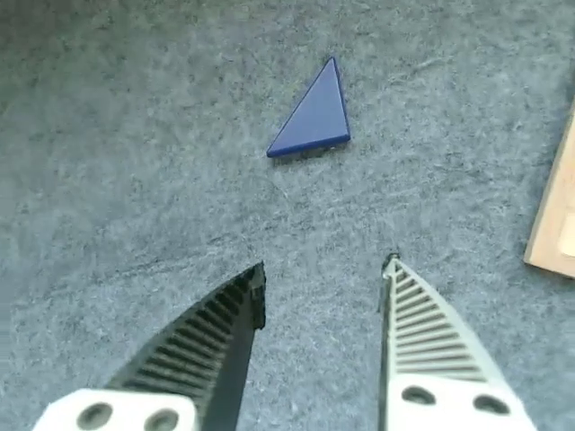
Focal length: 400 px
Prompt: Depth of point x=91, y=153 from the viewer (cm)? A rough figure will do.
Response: 27cm

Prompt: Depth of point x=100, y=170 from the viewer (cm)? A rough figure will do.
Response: 27cm

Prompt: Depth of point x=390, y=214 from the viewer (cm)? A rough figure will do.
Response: 22cm

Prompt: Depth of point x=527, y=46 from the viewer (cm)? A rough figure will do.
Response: 21cm

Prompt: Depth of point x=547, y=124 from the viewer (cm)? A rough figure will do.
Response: 20cm

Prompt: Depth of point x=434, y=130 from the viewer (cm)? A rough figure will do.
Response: 22cm

